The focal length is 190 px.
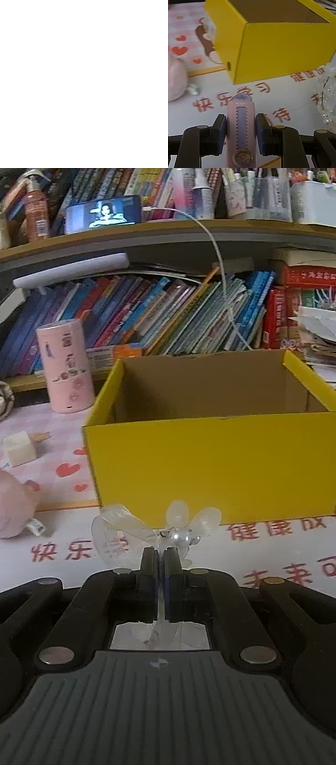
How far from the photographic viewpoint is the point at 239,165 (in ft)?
0.408

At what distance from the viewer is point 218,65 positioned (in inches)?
14.38

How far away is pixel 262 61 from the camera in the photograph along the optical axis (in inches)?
12.82

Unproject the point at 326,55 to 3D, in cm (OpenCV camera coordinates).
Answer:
(16.4, -6.1, 40.3)

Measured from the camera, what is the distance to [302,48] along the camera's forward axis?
0.346 metres

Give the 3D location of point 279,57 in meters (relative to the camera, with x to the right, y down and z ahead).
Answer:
(0.048, -0.046, 0.337)

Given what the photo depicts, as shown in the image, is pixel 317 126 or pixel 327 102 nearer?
pixel 327 102

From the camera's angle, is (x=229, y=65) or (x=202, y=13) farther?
(x=202, y=13)

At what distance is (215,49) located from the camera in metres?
0.400

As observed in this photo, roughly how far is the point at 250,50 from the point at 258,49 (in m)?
0.013

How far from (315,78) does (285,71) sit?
77 millimetres

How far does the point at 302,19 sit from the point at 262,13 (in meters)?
0.111

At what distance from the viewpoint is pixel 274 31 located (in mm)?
287

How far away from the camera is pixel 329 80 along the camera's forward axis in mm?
217

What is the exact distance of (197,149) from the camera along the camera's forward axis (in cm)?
7.8

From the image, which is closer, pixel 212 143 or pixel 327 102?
pixel 212 143

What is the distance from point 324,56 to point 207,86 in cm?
25.7

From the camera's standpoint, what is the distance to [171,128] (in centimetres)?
24.8

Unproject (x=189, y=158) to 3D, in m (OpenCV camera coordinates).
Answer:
(-0.025, 0.030, 0.071)

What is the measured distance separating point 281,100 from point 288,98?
15 mm

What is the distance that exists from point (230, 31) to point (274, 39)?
7.4 cm

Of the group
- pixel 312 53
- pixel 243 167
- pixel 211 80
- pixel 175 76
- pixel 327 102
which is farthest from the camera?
pixel 312 53

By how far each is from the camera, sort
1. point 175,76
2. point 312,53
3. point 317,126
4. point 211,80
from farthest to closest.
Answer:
1. point 312,53
2. point 211,80
3. point 317,126
4. point 175,76
